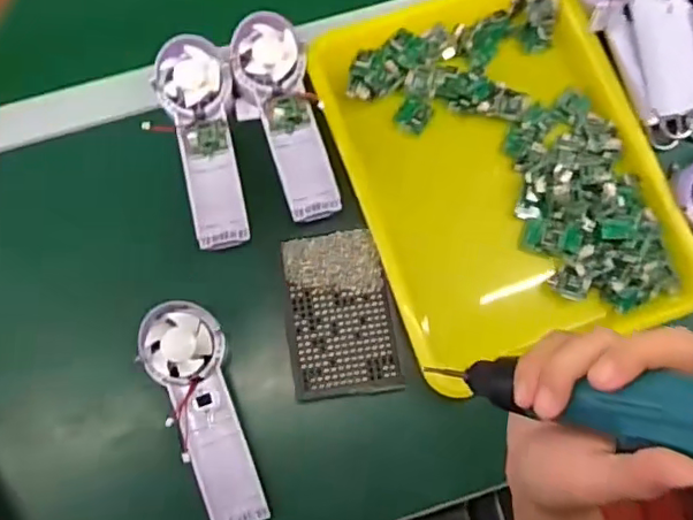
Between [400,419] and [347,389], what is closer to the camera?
[347,389]

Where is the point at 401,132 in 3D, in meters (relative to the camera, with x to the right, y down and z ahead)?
(0.048, -0.112, 0.583)

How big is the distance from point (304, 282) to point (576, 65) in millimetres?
312

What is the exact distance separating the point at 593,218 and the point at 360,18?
26.8cm

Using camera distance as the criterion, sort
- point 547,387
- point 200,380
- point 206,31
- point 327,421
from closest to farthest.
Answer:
point 547,387, point 200,380, point 327,421, point 206,31

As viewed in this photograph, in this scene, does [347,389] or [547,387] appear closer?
[547,387]

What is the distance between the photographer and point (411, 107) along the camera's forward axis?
0.581 metres

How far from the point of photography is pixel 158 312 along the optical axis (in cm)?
51.2

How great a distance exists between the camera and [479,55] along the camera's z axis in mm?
598

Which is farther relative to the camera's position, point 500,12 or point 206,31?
point 206,31

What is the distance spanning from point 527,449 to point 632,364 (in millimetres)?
85

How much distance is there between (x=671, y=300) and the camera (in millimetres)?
548

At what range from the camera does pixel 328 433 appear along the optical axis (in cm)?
58.4

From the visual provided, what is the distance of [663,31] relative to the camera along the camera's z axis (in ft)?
1.792

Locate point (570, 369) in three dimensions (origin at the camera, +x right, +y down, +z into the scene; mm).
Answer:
(107, 53, 316)

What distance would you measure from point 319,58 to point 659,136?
0.304 meters

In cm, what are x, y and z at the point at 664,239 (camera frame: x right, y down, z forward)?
(26.5, -1.7, 54.8)

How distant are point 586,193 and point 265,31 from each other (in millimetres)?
304

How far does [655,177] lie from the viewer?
55.2 cm

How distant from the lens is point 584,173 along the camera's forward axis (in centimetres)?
55.7

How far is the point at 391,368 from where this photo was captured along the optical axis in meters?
0.527

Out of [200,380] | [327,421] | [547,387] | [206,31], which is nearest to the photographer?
[547,387]

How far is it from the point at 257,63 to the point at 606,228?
32.4 cm
